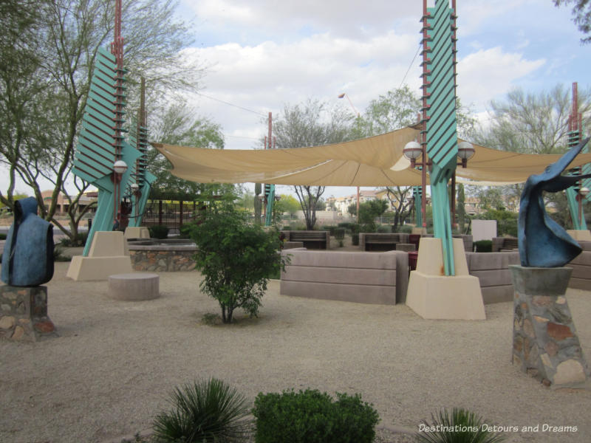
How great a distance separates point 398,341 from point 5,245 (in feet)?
13.4

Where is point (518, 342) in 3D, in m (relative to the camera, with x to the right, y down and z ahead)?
(1.80, 0.98, 3.44)

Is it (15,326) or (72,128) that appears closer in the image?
(15,326)

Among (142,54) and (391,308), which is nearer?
(391,308)

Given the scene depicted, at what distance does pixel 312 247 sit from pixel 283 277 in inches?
352

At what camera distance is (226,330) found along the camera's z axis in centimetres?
478

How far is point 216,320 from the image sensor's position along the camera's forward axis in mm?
5238

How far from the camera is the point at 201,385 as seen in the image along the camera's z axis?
2824 millimetres

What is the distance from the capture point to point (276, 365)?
357 centimetres

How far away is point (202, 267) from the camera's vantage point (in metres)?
4.93

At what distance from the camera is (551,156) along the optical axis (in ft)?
30.1

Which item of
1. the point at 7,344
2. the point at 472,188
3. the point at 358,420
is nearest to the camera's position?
the point at 358,420

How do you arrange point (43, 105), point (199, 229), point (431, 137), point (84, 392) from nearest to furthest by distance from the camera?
point (84, 392)
point (199, 229)
point (431, 137)
point (43, 105)

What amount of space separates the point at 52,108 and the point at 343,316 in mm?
11526

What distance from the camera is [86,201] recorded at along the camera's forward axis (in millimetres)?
37906

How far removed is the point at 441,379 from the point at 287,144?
2146 centimetres

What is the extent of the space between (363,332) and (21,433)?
3269 mm

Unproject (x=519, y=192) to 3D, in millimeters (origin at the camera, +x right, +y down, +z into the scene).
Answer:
(12963, -1687, 24656)

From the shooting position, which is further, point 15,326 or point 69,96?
point 69,96

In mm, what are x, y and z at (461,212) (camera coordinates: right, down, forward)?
(8361, -466, 21500)

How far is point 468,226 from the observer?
22078 mm

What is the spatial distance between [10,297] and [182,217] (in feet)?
67.6

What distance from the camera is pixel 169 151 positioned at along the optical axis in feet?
29.5
